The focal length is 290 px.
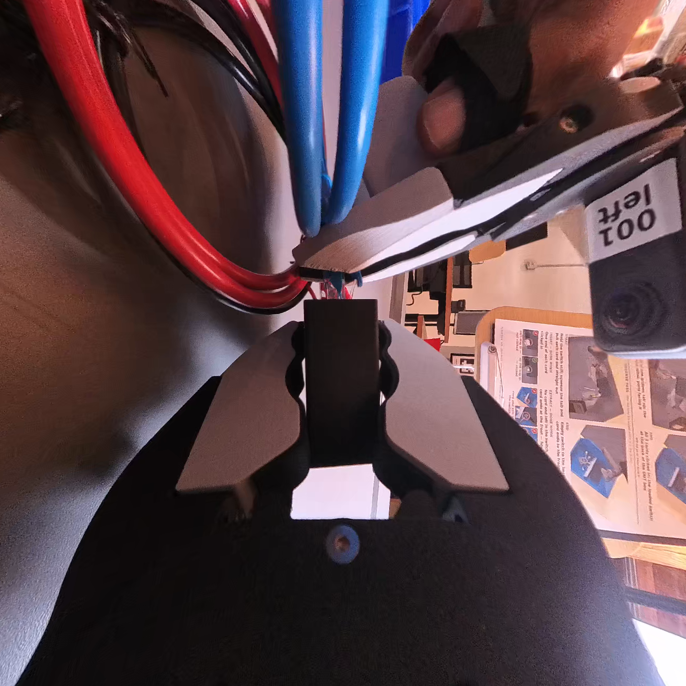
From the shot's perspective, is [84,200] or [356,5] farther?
[84,200]

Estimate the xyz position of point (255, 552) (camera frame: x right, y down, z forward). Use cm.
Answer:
(-1.5, 3.5, 4.9)

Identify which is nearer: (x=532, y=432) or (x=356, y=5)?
(x=356, y=5)

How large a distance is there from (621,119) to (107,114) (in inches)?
5.13

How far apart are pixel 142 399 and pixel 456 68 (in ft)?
0.467

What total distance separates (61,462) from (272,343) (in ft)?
0.213

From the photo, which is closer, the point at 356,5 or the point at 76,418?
the point at 356,5

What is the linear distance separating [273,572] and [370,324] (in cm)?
6.8

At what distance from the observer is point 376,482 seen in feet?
1.477

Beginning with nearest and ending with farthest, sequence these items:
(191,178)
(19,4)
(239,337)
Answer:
1. (19,4)
2. (191,178)
3. (239,337)

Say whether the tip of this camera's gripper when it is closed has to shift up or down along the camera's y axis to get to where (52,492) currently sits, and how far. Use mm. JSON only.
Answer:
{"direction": "down", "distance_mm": 46}

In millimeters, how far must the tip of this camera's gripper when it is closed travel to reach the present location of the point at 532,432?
411

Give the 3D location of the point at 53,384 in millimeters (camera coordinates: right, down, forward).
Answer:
(-72, 10, 72)

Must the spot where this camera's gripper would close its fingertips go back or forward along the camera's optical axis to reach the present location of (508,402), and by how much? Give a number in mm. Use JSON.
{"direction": "forward", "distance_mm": 280}

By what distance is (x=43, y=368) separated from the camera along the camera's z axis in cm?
7.0

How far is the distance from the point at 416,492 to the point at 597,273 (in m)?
0.154

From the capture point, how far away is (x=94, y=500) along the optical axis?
0.081 m

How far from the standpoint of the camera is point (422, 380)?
0.300ft

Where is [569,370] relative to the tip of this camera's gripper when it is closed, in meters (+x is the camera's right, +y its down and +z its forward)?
(0.340, 0.050, 0.288)

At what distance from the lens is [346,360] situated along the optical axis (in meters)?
0.094

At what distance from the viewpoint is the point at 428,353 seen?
0.104 m

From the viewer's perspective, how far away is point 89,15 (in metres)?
0.068

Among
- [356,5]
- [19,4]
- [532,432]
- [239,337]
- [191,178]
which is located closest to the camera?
[356,5]

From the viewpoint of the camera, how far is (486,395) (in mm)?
86

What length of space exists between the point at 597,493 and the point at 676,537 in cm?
11.5

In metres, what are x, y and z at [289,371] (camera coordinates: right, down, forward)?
(-0.018, 0.010, 0.097)

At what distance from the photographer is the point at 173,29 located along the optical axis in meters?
0.096
